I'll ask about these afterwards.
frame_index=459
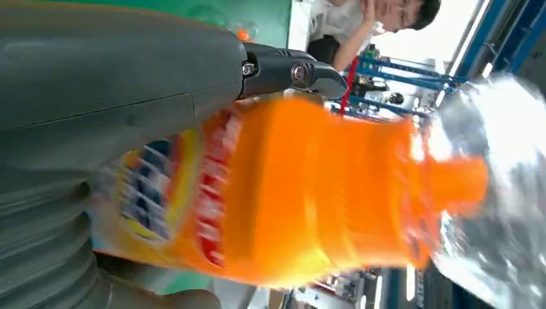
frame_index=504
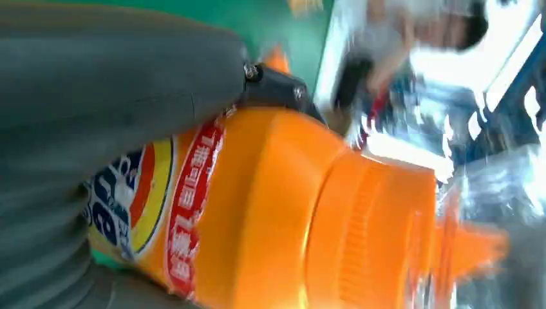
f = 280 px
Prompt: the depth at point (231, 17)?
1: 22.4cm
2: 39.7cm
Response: 2

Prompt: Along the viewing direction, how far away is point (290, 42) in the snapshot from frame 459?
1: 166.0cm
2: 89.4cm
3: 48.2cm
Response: 2

